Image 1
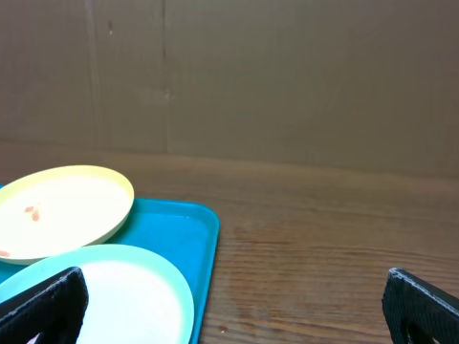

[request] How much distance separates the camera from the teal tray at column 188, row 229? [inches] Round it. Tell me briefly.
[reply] Approximately 16 in.
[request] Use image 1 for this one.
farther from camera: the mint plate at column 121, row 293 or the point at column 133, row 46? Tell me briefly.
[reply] Looks like the point at column 133, row 46.
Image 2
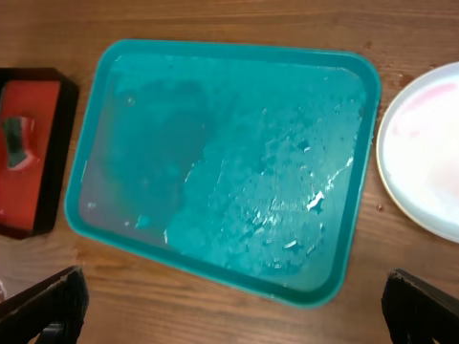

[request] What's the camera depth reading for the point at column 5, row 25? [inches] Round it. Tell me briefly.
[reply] About 23 in from the camera.
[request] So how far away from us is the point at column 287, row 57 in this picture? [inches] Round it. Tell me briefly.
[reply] About 16 in from the camera.
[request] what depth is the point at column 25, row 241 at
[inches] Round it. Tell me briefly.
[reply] About 20 in from the camera.
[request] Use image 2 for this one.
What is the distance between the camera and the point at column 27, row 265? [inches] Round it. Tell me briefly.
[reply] 20 in or so.
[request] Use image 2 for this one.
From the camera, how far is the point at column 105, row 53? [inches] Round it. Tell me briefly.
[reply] 19 in.
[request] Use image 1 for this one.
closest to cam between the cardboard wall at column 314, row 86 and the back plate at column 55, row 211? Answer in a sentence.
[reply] The back plate is closer.
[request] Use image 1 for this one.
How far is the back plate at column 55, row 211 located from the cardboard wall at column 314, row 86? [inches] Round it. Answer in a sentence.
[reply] They're about 18 in apart.
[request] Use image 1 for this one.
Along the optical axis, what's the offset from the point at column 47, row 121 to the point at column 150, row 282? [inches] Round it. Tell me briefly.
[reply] Around -13 in, I think.
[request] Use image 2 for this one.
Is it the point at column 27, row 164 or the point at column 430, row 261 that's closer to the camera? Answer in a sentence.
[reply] The point at column 430, row 261 is nearer.
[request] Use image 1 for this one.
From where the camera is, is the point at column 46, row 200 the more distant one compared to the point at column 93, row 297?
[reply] Yes.
